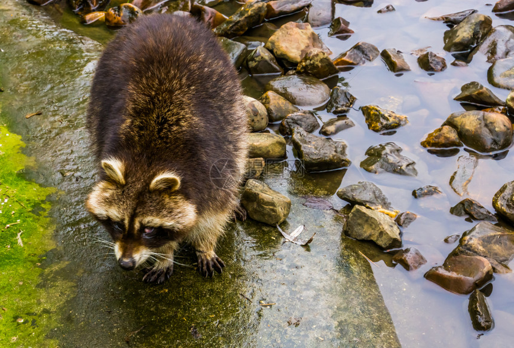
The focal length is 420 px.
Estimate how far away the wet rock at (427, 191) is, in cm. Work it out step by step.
Edge pixels: (411, 193), (439, 188)
Actual size ≈ 25.5 cm
Size in pixels = √((439 - 411)² + (193 - 188)²) = 28 px
Depth = focal length × actual size / size in pixels = 420 × 25.5 / 28 = 382.5 cm
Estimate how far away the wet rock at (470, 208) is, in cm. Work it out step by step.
Edge pixels: (449, 209), (497, 219)
Actual size ≈ 41.6 cm
Size in pixels = √((497 - 449)² + (219 - 209)²) = 49 px
Depth = focal length × actual size / size in pixels = 420 × 41.6 / 49 = 356.6 cm
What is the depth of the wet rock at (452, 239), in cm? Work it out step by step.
Edge pixels: (443, 241), (460, 235)
Actual size ≈ 14.4 cm
Size in pixels = √((460 - 443)² + (241 - 235)²) = 18 px
Depth = focal length × actual size / size in pixels = 420 × 14.4 / 18 = 336.0 cm
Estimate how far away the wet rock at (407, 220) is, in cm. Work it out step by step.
Edge pixels: (398, 225), (412, 212)
Actual size ≈ 16.8 cm
Size in pixels = √((412 - 398)² + (225 - 212)²) = 19 px
Depth = focal length × actual size / size in pixels = 420 × 16.8 / 19 = 371.4 cm
